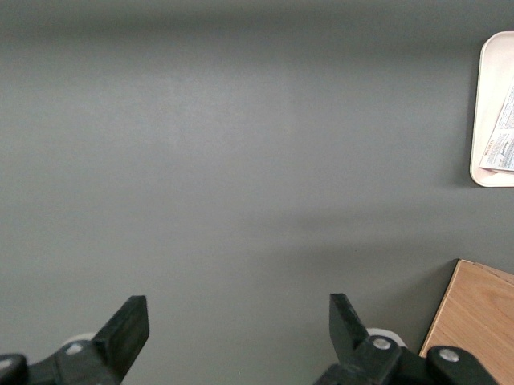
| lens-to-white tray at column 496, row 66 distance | 0.534 meters |
